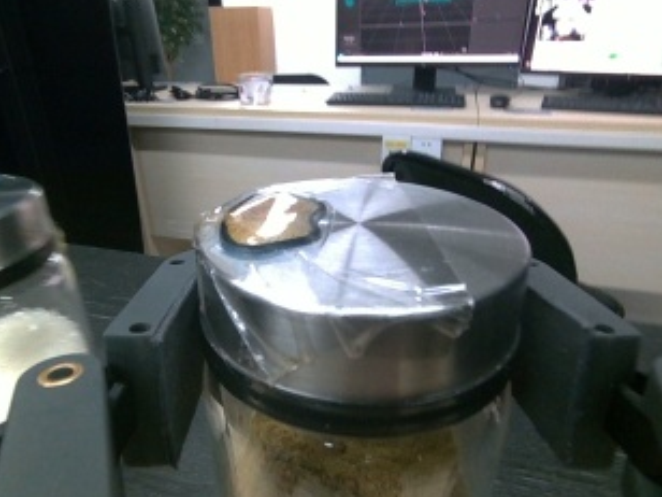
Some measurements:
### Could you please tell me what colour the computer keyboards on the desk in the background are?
The keyboards are black.

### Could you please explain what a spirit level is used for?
A spirit level is used to check whether a surface is perfectly horizontal or vertical.

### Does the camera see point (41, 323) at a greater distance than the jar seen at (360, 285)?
yes

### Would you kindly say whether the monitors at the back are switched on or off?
Switched on.

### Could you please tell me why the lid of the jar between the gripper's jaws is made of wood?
The lid isn't wooden; it looks like shiny, silver-coloured metal.

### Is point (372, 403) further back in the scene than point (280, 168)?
no

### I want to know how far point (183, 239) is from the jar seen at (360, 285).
184.3 cm

